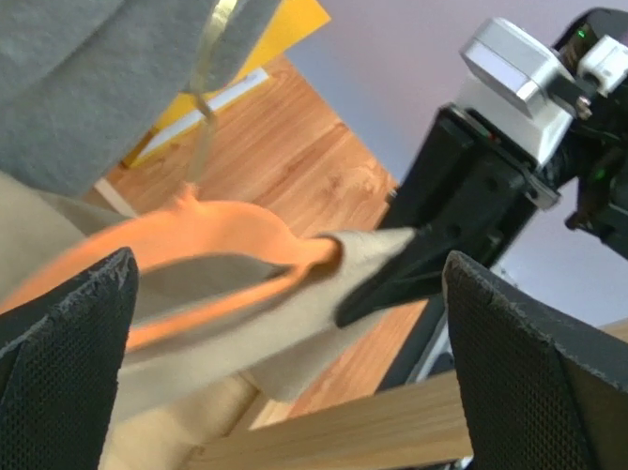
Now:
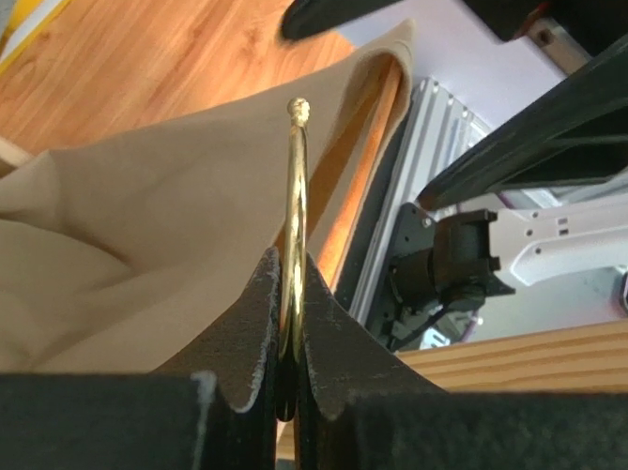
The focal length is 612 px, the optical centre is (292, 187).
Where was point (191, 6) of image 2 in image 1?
[288, 150]
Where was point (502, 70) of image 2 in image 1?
[552, 263]
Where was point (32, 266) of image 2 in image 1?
hidden
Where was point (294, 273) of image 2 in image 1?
moved
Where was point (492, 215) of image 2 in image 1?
hidden
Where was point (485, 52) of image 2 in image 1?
[538, 242]
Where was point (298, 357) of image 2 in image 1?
on the gripper
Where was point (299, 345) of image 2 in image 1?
on the gripper
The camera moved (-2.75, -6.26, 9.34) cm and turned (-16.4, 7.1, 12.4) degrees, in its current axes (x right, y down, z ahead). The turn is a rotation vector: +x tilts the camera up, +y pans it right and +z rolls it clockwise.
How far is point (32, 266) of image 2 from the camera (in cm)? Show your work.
In image 1: hidden, so can't triangulate
Depth ≈ 40.5 cm
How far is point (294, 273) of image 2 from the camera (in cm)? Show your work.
In image 1: it moved, so can't triangulate
Depth ≈ 12.4 cm
